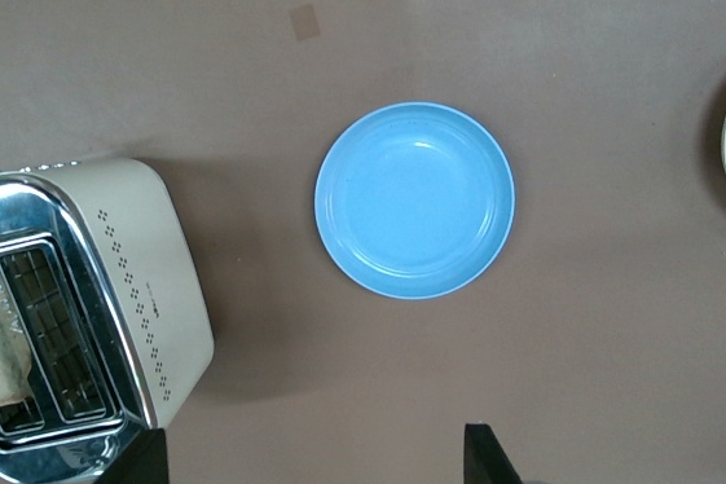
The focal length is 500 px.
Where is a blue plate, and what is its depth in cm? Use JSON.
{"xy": [414, 189], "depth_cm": 51.2}
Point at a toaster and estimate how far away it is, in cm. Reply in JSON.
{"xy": [78, 249], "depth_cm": 35.6}
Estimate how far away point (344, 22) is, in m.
0.482
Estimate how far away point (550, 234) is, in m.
0.527
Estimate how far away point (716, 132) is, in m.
0.498
